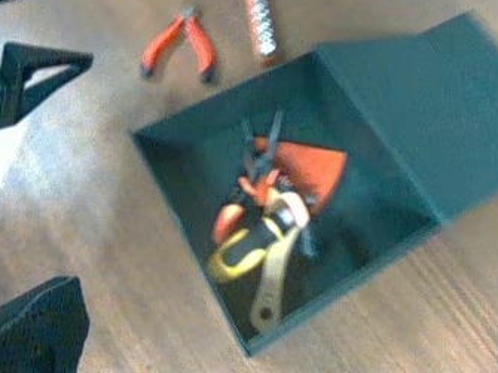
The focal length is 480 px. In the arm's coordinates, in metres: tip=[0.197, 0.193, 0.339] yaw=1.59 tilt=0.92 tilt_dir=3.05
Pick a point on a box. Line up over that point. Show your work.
Box: at (419, 101)
Spot straight below the gripper: (263, 360)
Gap right in the image: about 0.144 m
Gap up in the image: about 0.237 m
Image right, in the arm's axes = (cos(yaw), sin(yaw)) = (cos(1.59), sin(1.59)) = (-0.019, 1.000)
Image up, in the arm's axes = (-sin(yaw), cos(yaw)) = (-1.000, -0.019)
Move = gap right * image right + gap up * image up = 0.144 * (-0.019, 1.000) + 0.237 * (-1.000, -0.019) = (-0.240, 0.139) m
Target = tip + move = (0.197, 0.193) + (-0.240, 0.139) = (-0.043, 0.332) m
Length of the move = sqrt((-0.240)^2 + 0.139^2) = 0.277 m
Already lined up (within 0.02 m)? 0.277 >= 0.02, so no
